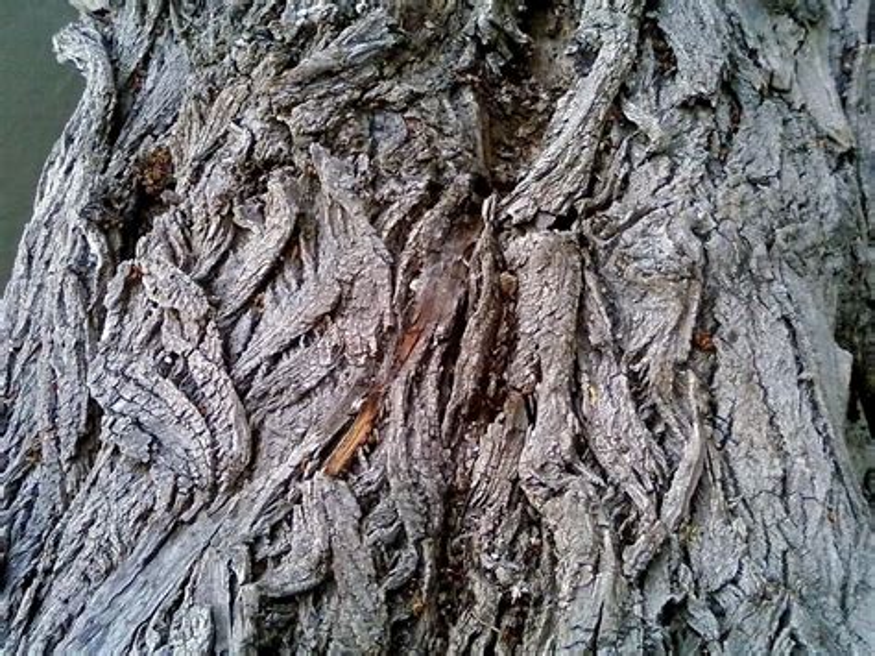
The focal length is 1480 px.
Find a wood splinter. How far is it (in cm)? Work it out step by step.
Pixel: (353, 437)
Edges: (329, 475), (379, 392)
Span in the image = √((379 − 329)² + (475 − 392)²) = 97 px
True span ≈ 7.0 cm
Depth = focal length × true span ÷ span in the image = 1480 × 7.0 ÷ 97 = 106.8 cm
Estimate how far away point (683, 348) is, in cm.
107.7
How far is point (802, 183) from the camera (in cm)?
119.4
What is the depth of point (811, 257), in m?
1.16
